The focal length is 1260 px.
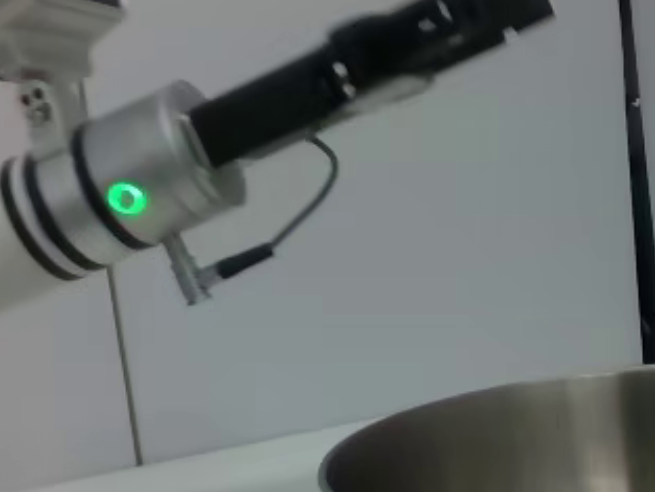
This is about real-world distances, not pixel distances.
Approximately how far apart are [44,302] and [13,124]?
0.12 meters

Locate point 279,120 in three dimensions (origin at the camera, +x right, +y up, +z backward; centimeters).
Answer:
(-2.0, 5.4, -55.7)

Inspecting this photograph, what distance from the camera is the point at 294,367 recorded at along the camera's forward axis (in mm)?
922

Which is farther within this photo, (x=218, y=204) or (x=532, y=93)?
(x=532, y=93)

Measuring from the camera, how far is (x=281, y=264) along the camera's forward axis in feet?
2.99

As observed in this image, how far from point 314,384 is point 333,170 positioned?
0.514ft

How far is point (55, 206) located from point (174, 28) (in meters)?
0.33

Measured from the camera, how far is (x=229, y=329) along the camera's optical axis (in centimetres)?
90.3

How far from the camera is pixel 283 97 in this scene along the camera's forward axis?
1.818 ft

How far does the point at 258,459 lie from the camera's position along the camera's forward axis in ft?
2.83

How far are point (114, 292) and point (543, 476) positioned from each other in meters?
0.41

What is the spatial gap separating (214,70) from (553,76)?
262mm

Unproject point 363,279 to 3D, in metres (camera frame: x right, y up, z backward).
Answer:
(0.026, -0.024, -0.932)

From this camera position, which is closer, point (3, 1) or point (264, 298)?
point (3, 1)

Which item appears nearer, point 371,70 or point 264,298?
point 371,70

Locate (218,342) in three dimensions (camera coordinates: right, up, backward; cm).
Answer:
(-7.6, -6.8, -90.2)

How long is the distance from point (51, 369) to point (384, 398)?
0.786 ft

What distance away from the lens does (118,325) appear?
34.62 inches

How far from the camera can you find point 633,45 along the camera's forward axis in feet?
3.24

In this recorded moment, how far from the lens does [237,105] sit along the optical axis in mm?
559

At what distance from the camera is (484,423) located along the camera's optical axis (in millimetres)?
554
